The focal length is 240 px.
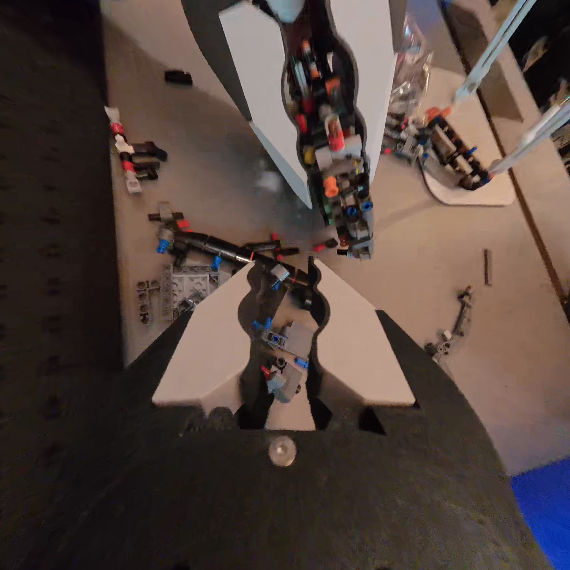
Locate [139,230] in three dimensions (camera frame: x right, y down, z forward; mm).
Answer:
(-107, -40, 176)

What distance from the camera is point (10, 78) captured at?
15.4 centimetres

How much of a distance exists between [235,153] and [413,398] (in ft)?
0.757

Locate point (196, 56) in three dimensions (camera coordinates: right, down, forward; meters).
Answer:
(-0.085, -0.220, 0.231)

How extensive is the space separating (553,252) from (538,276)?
0.213 feet

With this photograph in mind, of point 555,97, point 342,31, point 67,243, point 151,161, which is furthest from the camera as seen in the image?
point 555,97

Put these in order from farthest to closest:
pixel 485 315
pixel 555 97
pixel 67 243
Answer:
pixel 555 97 → pixel 485 315 → pixel 67 243

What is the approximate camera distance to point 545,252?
342mm

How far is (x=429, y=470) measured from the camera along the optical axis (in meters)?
0.047

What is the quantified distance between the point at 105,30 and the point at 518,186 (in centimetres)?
53.6

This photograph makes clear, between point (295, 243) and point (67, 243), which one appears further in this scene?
point (295, 243)

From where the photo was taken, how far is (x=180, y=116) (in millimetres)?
209

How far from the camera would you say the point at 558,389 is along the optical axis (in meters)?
0.280

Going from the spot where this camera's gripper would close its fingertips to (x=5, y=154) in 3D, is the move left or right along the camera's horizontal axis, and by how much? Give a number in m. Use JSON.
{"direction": "left", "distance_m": 0.168}

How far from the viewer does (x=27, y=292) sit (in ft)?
0.430

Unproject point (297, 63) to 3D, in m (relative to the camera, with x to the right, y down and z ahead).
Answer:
(0.007, -0.129, 0.139)

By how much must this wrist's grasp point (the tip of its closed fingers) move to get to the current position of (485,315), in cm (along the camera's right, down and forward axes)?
(22.7, 5.0, 11.8)

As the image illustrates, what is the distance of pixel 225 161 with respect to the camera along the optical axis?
0.213 metres

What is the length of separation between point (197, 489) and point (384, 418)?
1.71 inches

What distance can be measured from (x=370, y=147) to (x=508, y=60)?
0.607 m

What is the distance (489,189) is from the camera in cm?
32.9

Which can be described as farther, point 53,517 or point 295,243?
point 295,243

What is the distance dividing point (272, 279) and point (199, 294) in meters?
0.057

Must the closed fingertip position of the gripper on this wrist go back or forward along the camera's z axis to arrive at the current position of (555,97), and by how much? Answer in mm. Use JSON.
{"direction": "forward", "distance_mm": 1330}

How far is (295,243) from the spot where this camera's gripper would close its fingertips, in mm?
68

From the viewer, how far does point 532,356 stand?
27.9 cm

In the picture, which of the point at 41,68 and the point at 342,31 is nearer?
the point at 342,31
